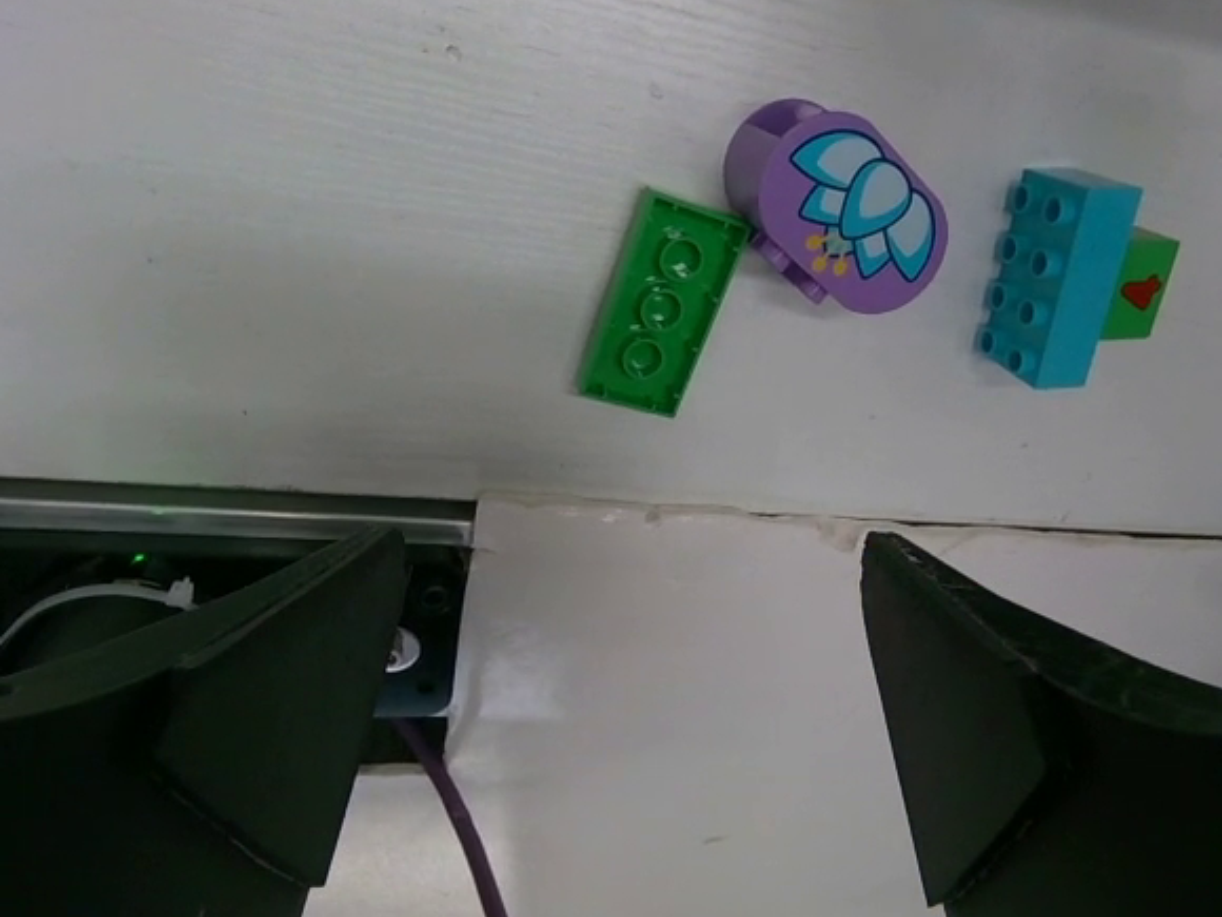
What would the green brick at (681, 247) measure tip to tip? Answer: About 6.3 cm, I think.
Where along the depth axis is the green brick at (681, 247), counting from the camera? Answer: It's roughly 24.1 cm from the lens.
